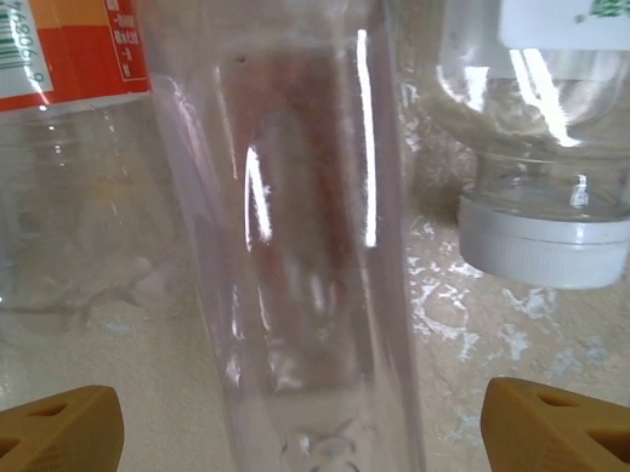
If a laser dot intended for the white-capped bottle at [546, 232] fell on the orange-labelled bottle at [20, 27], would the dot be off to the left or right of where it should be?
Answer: left
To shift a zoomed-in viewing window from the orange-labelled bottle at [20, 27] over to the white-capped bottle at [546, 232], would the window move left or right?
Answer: right
